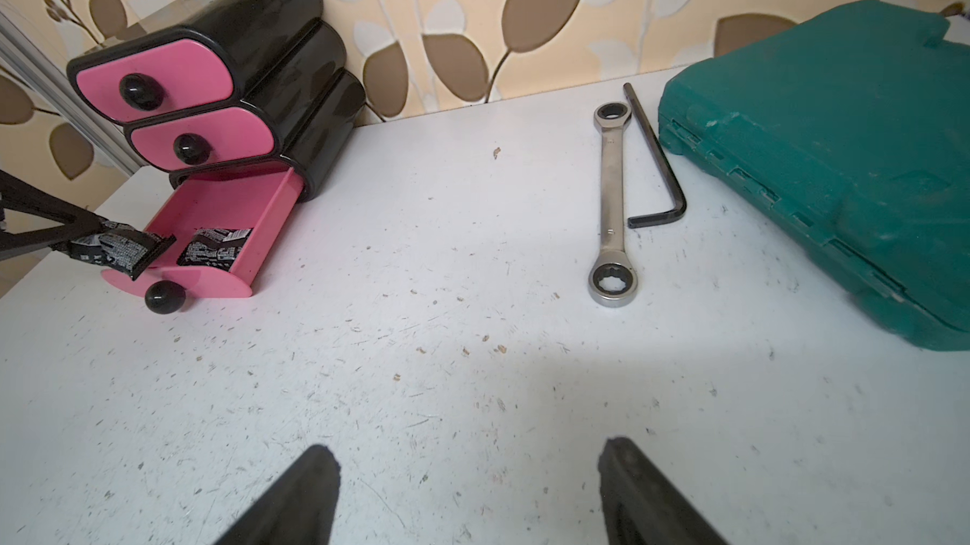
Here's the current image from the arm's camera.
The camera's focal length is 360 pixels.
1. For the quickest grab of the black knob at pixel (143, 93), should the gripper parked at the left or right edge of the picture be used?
left
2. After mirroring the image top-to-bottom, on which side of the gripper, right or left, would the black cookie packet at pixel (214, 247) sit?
left
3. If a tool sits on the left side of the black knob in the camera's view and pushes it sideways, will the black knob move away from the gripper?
no
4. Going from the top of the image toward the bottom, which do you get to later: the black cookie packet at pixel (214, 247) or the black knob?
the black cookie packet
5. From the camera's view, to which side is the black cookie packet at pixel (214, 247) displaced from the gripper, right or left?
left
